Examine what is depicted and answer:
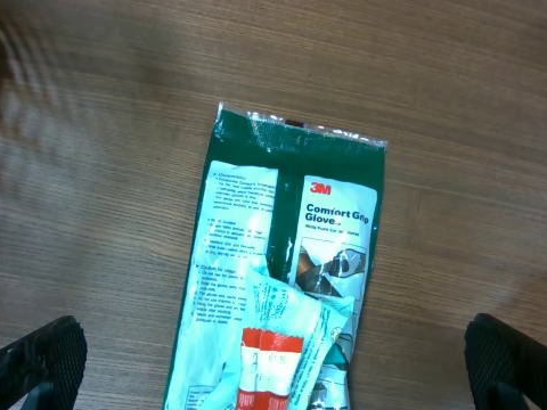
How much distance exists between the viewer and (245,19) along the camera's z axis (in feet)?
1.017

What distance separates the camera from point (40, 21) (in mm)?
291

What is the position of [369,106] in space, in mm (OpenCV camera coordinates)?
(81, -82, 307)

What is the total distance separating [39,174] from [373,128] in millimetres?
258

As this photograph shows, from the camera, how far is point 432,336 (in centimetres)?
27.8

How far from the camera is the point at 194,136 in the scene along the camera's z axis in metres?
0.287

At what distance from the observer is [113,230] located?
268mm

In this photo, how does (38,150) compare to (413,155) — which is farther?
(413,155)

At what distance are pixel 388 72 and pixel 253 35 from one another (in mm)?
118

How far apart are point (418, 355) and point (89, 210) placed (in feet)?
0.875

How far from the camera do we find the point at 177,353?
25.1cm

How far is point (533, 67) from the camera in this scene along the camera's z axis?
1.090 ft

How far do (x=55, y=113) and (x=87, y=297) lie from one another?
139 mm

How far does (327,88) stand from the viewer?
30.6 cm

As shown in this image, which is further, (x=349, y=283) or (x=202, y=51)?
(x=202, y=51)

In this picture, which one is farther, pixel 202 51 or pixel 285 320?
pixel 202 51

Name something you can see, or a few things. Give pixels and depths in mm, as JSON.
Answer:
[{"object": "glove packet", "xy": [288, 262], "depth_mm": 264}]

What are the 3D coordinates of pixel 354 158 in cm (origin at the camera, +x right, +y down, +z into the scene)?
(6.5, -3.6, 29.1)
